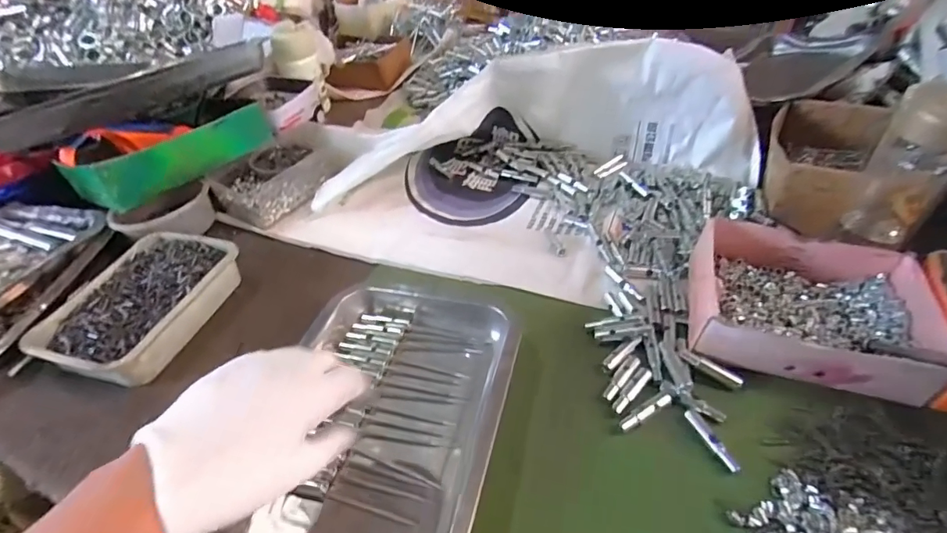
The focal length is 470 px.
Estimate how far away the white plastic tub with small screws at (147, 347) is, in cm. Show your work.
Endpoints: (70, 372), (230, 241)
Real size ≈ 21.6 cm
Size in the image = √((230 − 70)² + (372 − 241)²) = 207 px
Distance = focal length × real size ÷ size in the image = 470 × 21.6 ÷ 207 = 49.0 cm
